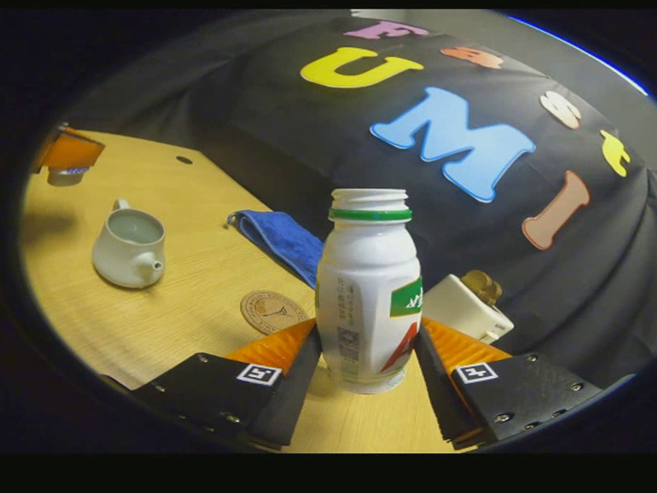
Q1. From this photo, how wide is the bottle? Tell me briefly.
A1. roughly 0.052 m

